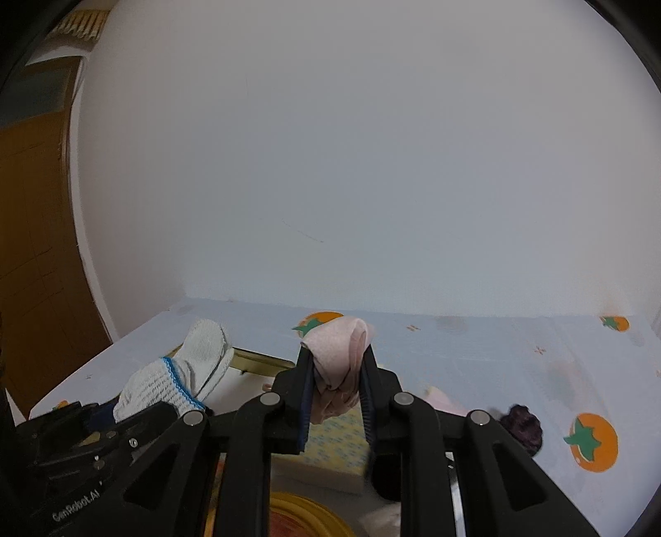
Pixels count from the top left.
### Compute the norm of the vector from the point at (284, 439) to the persimmon-print tablecloth seen at (475, 351).
Roughly 281 mm.

### Is it the case that the point at (197, 353) lies farther from the camera than the point at (177, 131)?
No.

### Distance from camera to the persimmon-print tablecloth seen at (475, 351): does it exceed 600 mm?
No.

### the camera and the bunched pink cloth seen at (337, 355) more than 80 mm apart?
Yes.

### Tell me which of the point at (284, 439) and the point at (367, 493) is more distant from the lens.
The point at (367, 493).

### For the point at (333, 223) and the point at (184, 272), which is farther from the camera?
The point at (184, 272).

### camera to the point at (497, 215) distance pls
Roughly 277 mm.

